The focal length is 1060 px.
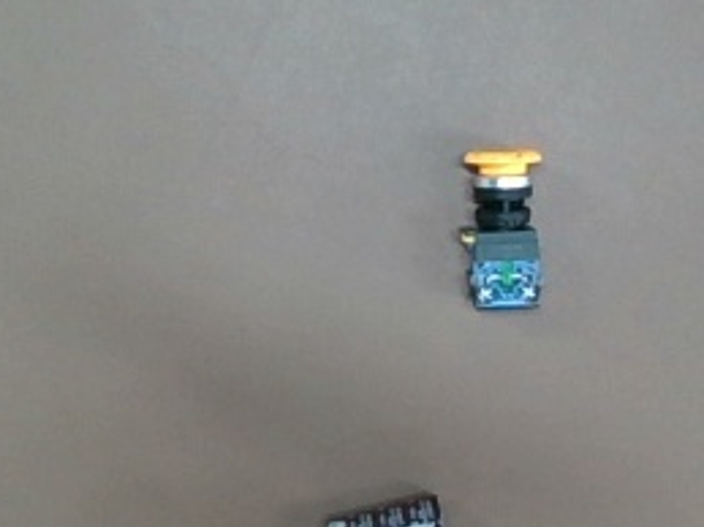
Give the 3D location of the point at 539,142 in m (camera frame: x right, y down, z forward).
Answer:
(0.097, -0.062, 0.551)

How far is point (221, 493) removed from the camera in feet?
1.872

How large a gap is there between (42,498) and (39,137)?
19.6 cm

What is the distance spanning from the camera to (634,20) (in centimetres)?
54.4

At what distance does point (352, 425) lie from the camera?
0.566 m

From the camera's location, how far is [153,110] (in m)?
0.553

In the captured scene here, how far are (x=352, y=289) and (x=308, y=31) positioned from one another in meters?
0.135

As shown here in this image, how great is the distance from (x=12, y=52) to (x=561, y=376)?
1.095ft

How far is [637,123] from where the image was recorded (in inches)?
21.61

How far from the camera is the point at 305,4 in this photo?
0.547m

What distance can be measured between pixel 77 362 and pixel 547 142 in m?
0.275

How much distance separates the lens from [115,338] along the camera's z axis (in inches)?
22.20

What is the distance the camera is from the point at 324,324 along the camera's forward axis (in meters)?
0.561

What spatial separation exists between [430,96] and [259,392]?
7.11 inches

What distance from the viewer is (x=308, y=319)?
56.1 centimetres

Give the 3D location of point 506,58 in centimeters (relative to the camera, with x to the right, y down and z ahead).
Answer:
(8.0, -10.5, 54.7)

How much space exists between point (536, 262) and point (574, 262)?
0.123 ft

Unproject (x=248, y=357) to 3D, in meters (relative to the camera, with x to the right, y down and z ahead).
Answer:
(-0.055, 0.051, 0.564)
